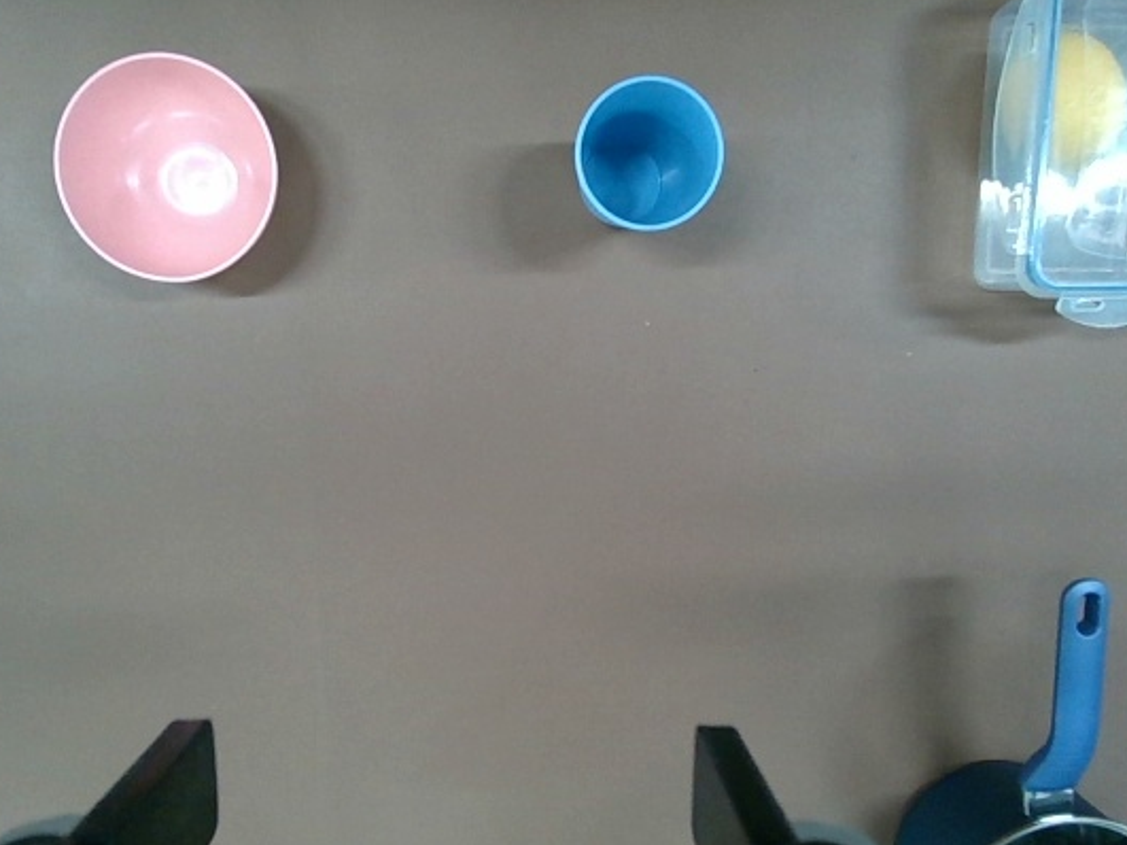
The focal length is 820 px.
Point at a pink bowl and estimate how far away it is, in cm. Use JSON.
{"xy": [164, 156], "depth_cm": 54.3}
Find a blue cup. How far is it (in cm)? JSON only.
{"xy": [650, 139], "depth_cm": 53.4}
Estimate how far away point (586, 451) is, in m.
0.590
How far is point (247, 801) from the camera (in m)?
0.624
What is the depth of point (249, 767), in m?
0.620
